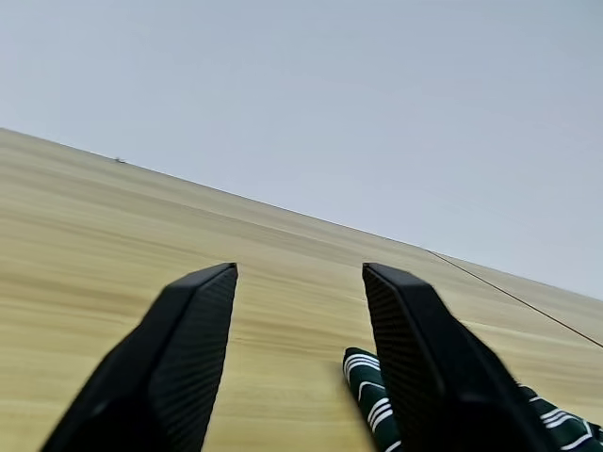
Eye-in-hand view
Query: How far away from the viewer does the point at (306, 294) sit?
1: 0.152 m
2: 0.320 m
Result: 2: 0.320 m
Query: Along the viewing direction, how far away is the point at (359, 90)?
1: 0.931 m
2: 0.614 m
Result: 2: 0.614 m
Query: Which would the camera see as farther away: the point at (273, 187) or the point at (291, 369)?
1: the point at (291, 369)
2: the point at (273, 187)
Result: 2: the point at (273, 187)
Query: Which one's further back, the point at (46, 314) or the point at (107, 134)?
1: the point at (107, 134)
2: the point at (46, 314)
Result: 1: the point at (107, 134)
